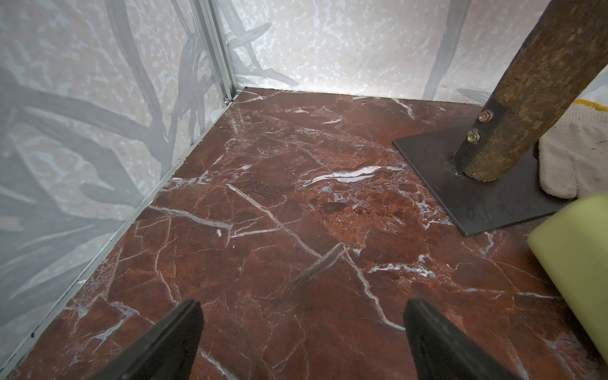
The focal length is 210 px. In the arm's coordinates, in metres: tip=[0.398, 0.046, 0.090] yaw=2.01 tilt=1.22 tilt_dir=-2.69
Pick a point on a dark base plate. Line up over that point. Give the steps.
Dark base plate: pixel (482, 206)
Spot straight below the gripper: (306, 344)
Error right in the picture: about 0.182 m
Error up in the picture: about 0.108 m
Picture right, in the arm's axes = (cos(yaw), sin(yaw)) = (cos(2.01), sin(2.01)) = (-0.425, 0.905)
Picture up, in the arm's axes = (-sin(yaw), cos(yaw)) = (-0.905, -0.425)
Move = error right * picture right + error up * picture up = 0.182 * (-0.425, 0.905) + 0.108 * (-0.905, -0.425) = (-0.175, 0.119) m
Goal = tip + move = (0.398, 0.046) + (-0.175, 0.119) = (0.223, 0.165) m
Distance to move = sqrt((-0.175)^2 + 0.119^2) = 0.212 m
Lined up before moving (within 0.02 m)? 0.212 >= 0.02, so no
